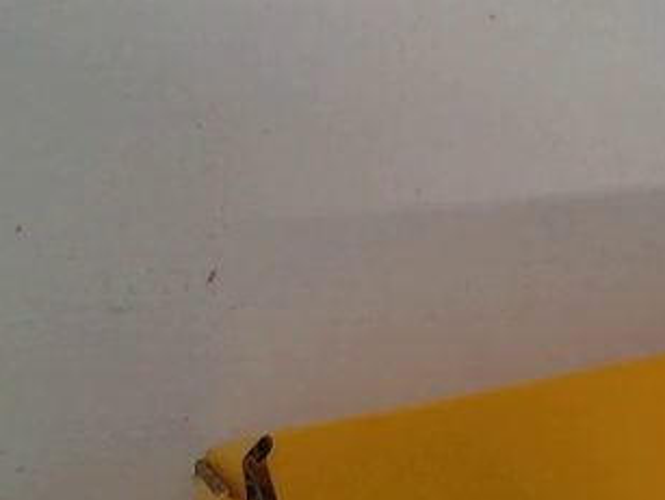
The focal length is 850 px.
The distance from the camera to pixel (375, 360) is 14cm.
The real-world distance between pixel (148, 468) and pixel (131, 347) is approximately 2cm.
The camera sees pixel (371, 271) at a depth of 15cm.
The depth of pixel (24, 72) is 14cm.
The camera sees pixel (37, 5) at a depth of 14cm.
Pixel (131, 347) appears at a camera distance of 14cm.
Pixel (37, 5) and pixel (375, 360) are 8cm apart.
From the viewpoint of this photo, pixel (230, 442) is 13cm away.
